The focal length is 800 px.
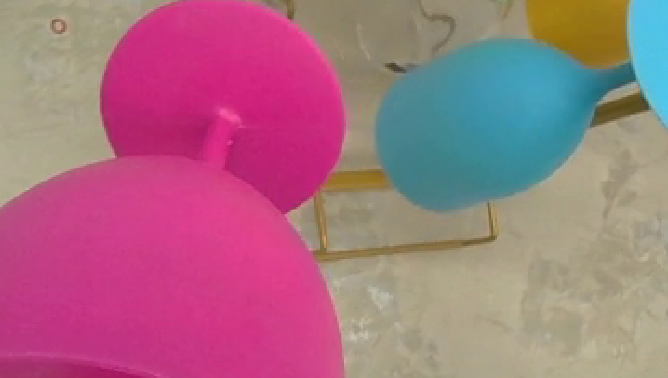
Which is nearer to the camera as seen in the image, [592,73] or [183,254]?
[183,254]

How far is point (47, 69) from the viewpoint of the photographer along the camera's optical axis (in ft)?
1.726

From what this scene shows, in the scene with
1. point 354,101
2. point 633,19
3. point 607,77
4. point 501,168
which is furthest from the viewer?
point 354,101

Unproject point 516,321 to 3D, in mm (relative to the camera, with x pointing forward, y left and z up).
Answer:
(665, -156, -112)

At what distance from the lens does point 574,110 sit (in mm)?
349

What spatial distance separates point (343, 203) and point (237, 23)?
37.5 cm

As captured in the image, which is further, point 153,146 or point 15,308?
point 153,146

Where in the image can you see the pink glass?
(123, 334)

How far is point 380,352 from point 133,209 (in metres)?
0.497

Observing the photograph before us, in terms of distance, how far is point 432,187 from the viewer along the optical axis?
0.401 meters

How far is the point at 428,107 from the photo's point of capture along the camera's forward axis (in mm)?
387

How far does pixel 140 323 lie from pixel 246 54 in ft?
0.501

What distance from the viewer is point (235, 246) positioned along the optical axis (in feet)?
0.410

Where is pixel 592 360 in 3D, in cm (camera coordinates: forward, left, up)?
(69.7, -23.4, -15.4)

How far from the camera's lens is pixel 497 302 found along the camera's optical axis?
660 millimetres

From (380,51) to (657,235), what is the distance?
33.7 cm

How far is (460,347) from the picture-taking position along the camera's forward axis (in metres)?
0.636

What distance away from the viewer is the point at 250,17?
237mm
